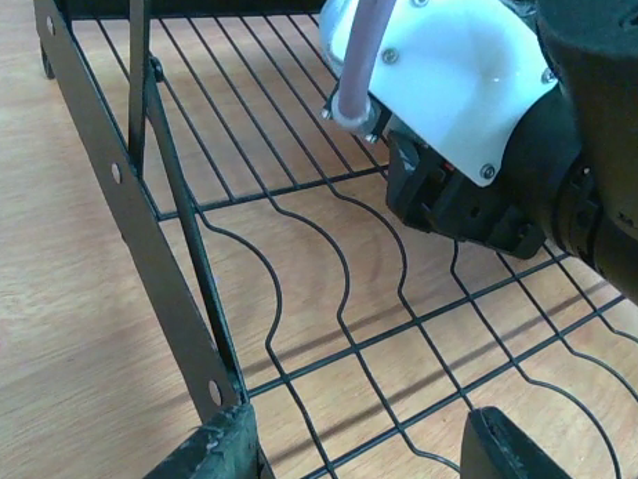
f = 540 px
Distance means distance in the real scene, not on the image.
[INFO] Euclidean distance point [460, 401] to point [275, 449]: 9 cm
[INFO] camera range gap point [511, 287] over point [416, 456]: 7 cm
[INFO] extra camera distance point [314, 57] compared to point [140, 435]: 16 cm
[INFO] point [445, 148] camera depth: 19 cm
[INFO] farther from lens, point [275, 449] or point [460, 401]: point [460, 401]
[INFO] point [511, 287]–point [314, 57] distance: 20 cm
